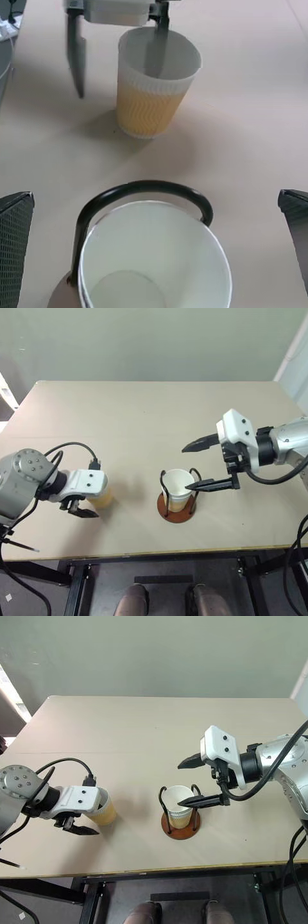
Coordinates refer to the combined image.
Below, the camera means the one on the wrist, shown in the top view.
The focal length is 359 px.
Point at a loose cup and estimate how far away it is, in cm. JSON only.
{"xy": [150, 83], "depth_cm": 28.5}
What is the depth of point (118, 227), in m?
0.199
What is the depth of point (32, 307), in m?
0.243
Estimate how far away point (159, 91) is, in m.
0.293
